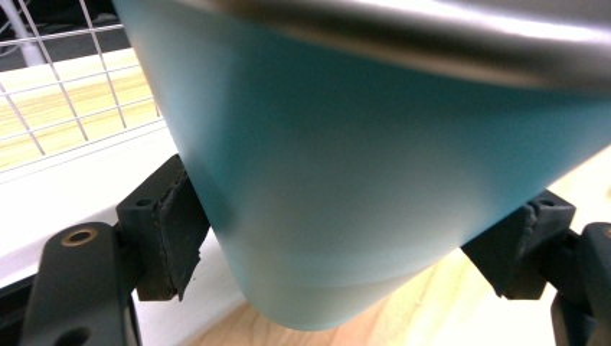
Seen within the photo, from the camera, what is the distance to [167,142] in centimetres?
22.8

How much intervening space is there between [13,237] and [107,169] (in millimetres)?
59

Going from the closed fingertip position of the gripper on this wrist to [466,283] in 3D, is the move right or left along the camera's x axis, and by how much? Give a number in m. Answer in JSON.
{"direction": "right", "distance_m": 0.092}

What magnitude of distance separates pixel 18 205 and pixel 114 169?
0.05 metres

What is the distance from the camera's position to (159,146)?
224mm

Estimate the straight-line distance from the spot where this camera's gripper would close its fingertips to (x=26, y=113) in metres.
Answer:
0.28

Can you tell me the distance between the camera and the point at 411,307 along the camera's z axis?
180 millimetres

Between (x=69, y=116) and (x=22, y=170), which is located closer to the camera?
(x=22, y=170)

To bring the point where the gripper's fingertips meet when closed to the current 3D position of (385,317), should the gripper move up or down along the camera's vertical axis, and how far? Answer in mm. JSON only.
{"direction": "down", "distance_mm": 79}

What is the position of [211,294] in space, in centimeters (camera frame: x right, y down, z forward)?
(-5.1, 6.5, 16.6)

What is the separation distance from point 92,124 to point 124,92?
55mm

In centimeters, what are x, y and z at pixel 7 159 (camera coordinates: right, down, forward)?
(-20.4, -1.0, 21.3)

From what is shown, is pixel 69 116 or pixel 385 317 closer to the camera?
pixel 385 317

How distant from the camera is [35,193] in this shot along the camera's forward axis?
7.24 inches

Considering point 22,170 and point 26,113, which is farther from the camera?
point 26,113

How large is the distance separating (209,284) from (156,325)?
0.03m

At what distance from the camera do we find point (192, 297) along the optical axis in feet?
0.54

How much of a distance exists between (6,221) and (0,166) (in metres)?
0.06

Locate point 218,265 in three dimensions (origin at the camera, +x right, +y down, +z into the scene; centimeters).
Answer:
(-5.0, 5.3, 17.9)

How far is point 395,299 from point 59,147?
0.835 feet

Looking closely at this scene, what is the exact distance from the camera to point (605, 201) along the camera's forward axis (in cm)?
28.4

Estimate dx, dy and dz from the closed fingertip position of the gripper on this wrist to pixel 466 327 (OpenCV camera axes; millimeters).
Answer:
(82, 86, 65)

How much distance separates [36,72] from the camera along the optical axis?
0.30 m

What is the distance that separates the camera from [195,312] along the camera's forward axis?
159mm

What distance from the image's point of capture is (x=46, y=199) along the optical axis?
181 mm
